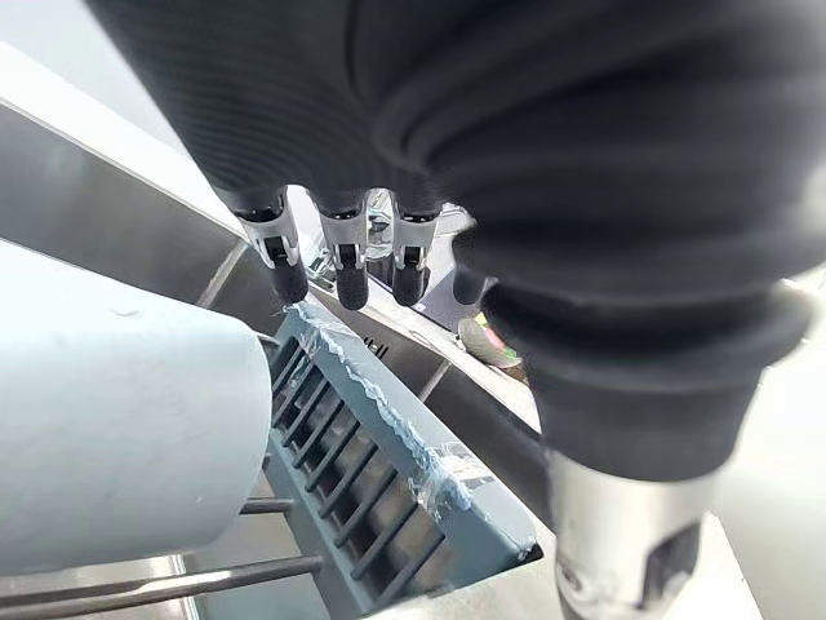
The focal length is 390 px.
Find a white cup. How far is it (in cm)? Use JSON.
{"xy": [115, 413], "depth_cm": 9.0}
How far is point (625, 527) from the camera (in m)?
0.073
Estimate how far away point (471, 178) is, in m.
0.062
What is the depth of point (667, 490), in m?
0.068
